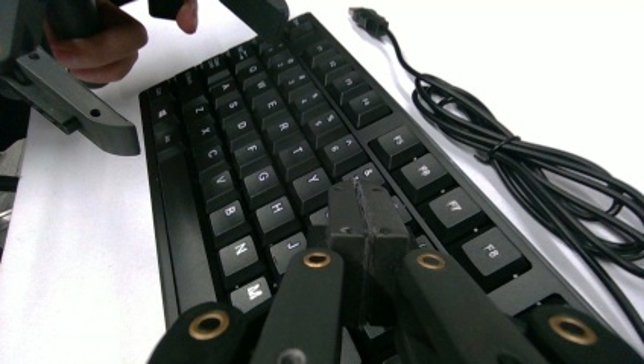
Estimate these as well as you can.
Which is farther from the spot the photo was taken from, point (369, 247) or point (403, 38)?
Answer: Point (403, 38).
How far is point (304, 181) to point (61, 220)?
Answer: About 14.8 cm.
Taking 3 cm as the threshold, is point (412, 267) beyond it from the camera?
Answer: Yes.
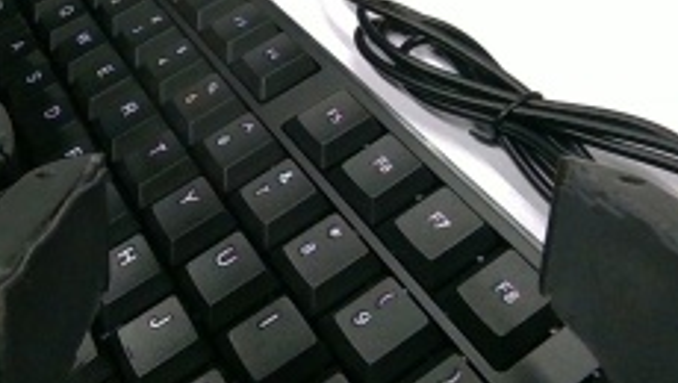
Which is farther from the spot the photo was taken from, point (272, 54) or point (128, 293)?
Answer: Point (272, 54).
How far is point (272, 54) to point (337, 243)?
Answer: About 6.2 cm.
Taking 28 cm as the threshold, is point (157, 234) beyond it from the camera?
Answer: No.
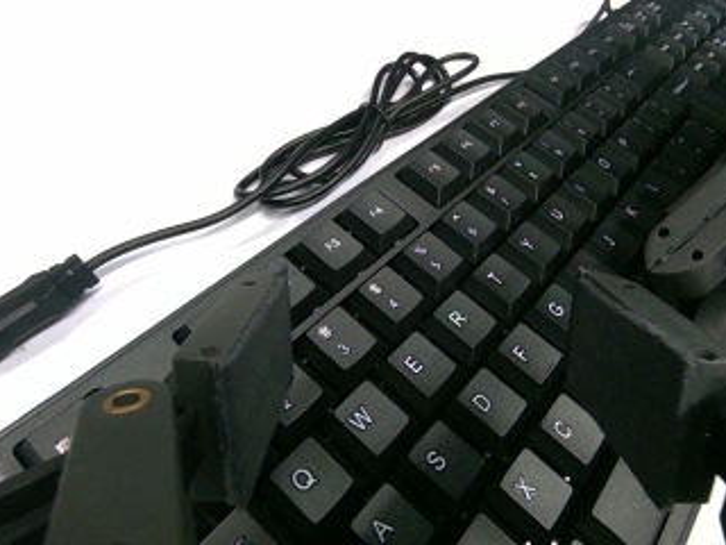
Which is farther from the spot the photo was taken from, point (541, 459) or point (659, 69)?
Answer: Point (659, 69).
How far is point (541, 459) to point (522, 223)?
Answer: About 7.9 cm.
Taking 51 cm as the threshold, is point (141, 46) beyond it from the camera?
Answer: No.
